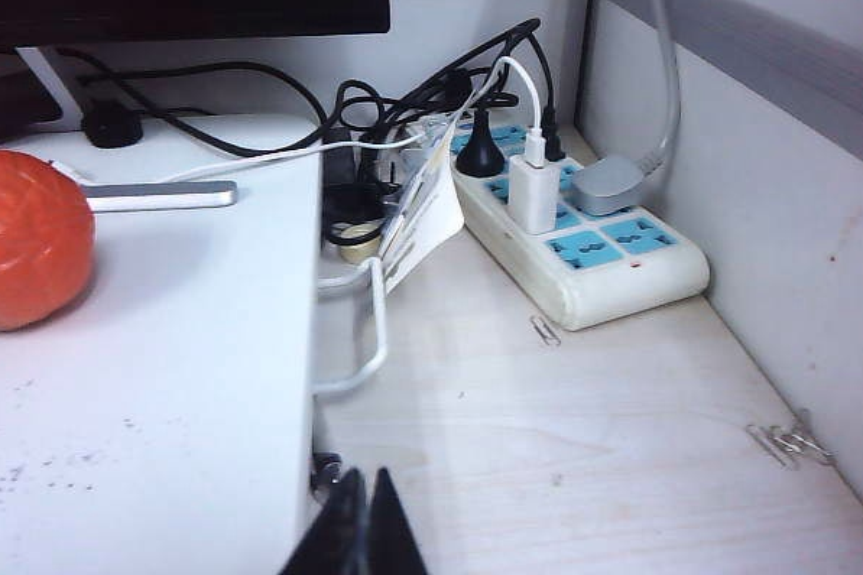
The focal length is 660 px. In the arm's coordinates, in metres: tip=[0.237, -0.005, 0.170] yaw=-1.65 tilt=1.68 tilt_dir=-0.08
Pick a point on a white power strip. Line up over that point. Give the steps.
White power strip: at (583, 237)
Going straight down, the gripper lands: below the image
Gap right in the image: about 0.096 m
Gap up in the image: about 0.300 m
Image right, in the arm's axes = (cos(yaw), sin(yaw)) = (cos(-1.65), sin(-1.65)) = (-0.079, -0.997)
Image up, in the arm's axes = (-sin(yaw), cos(yaw)) = (0.997, -0.079)
Move = gap right * image right + gap up * image up = 0.096 * (-0.079, -0.997) + 0.300 * (0.997, -0.079) = (0.292, -0.119) m
New position = tip + move = (0.237, -0.005) + (0.292, -0.119) = (0.529, -0.124) m
Distance to move = sqrt(0.292^2 + (-0.119)^2) = 0.315 m
Lined up before moving (within 0.02 m)? 0.315 >= 0.02, so no
